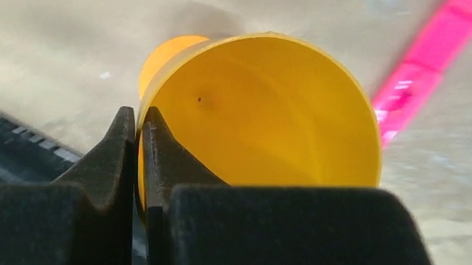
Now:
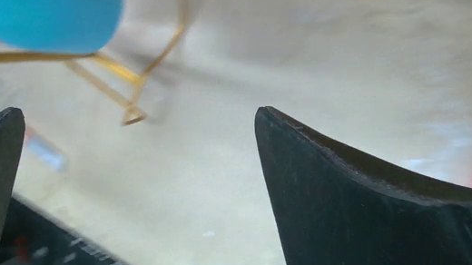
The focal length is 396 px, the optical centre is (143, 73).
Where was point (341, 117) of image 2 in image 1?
out of view
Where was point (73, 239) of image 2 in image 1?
out of view
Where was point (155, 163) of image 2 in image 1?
out of view
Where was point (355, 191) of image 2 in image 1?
on the gripper
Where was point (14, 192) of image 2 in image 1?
out of view
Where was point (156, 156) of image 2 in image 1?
out of view
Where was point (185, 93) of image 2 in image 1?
out of view
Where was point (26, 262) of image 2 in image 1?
out of view
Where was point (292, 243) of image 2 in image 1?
on the gripper
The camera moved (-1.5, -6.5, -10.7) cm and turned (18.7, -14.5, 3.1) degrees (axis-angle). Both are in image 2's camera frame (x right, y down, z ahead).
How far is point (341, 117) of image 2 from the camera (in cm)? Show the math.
Same point in image 1: out of view, so can't triangulate
Depth ~ 36.8 cm
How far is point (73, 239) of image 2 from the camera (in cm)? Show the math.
Same point in image 1: out of view, so can't triangulate
Depth ~ 56.3 cm
